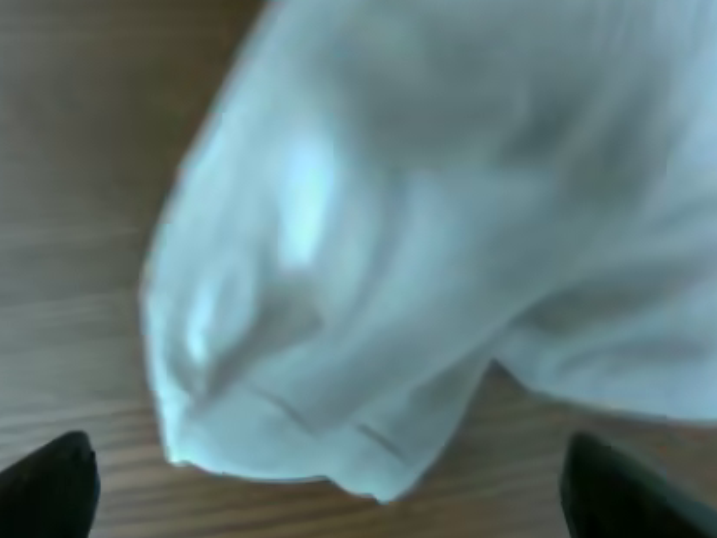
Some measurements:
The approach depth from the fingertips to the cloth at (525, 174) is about 3.6 inches.
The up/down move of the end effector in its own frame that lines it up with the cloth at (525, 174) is 0.9 inches up.
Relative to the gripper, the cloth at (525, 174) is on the right.
